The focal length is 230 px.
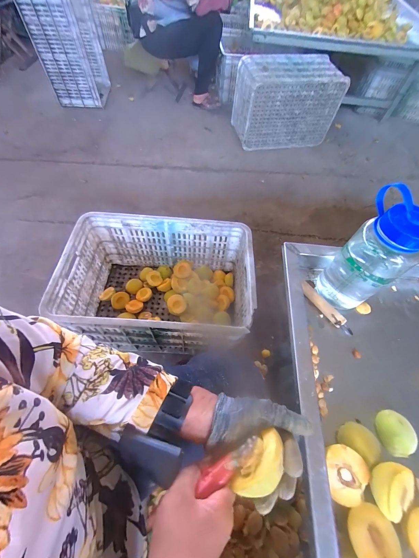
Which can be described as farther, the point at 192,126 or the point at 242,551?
the point at 192,126

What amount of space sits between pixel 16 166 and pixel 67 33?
729 millimetres

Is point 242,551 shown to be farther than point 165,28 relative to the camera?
No

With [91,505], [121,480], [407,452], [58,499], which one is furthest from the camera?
[407,452]

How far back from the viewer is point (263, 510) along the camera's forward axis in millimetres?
231

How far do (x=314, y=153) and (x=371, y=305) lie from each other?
122.4 cm

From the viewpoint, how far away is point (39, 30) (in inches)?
46.18

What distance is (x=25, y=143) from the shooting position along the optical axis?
131.8cm

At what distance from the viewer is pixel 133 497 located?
0.293 meters

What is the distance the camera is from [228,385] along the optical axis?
13.52 inches

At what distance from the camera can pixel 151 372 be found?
0.290 meters

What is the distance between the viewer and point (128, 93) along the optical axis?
159.3 cm

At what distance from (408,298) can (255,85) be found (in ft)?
4.089

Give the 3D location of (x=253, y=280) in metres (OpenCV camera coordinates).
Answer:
(0.117, 0.004, 0.632)

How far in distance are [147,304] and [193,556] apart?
28.40 inches

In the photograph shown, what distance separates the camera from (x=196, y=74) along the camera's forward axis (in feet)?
5.156

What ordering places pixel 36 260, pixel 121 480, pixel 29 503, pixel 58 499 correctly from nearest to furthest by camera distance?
pixel 29 503, pixel 58 499, pixel 121 480, pixel 36 260

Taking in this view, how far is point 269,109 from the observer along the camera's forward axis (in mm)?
1204

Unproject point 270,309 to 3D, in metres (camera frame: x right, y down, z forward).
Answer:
(0.223, 0.114, 0.868)

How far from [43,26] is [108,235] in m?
1.267

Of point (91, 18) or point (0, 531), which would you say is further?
point (91, 18)

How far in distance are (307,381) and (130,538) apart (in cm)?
28.5

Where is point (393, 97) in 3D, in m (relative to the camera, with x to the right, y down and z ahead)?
(1.190, -1.176, 1.531)
